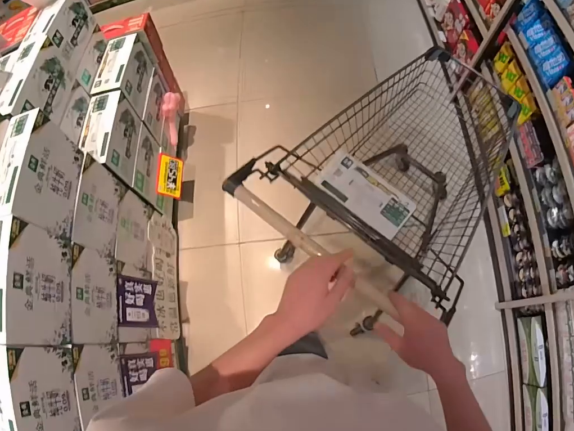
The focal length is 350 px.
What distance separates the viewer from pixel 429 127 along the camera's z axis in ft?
3.79

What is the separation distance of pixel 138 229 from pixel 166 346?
442 mm

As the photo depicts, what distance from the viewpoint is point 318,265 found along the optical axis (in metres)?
0.53

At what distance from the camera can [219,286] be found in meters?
1.51

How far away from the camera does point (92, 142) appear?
3.161 feet

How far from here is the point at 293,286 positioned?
52.5 centimetres

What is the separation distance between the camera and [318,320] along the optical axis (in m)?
0.48

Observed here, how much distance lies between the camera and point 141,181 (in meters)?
1.21

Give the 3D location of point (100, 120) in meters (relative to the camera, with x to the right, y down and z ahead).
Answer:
(-0.626, -0.313, 0.996)

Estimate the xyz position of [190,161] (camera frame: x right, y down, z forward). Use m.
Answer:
(-0.487, -0.271, 1.688)

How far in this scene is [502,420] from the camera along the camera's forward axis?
1219 mm

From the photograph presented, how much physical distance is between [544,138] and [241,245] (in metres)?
1.38

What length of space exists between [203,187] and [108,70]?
75.1cm

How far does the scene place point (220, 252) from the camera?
1.57 metres

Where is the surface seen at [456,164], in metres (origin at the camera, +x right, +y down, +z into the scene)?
(0.589, -0.187, 1.109)
